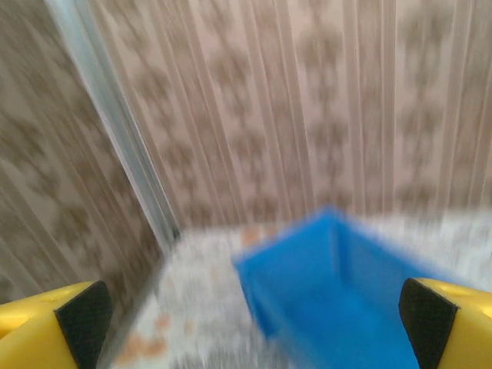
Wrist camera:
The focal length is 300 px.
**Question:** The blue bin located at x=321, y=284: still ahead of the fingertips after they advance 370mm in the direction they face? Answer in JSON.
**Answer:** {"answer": false}

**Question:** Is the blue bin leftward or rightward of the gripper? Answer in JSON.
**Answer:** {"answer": "right"}

